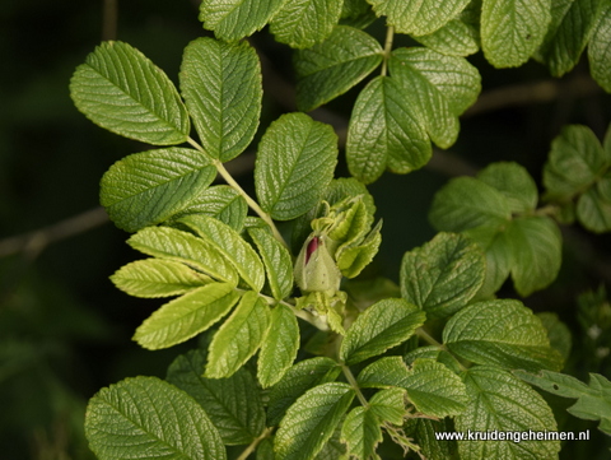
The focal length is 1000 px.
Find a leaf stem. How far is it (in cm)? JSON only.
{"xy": [387, 49], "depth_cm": 34.4}
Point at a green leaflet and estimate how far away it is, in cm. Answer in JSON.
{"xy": [500, 337], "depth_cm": 31.6}
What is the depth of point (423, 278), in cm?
33.0
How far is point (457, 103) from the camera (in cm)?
34.1
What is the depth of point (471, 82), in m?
0.339
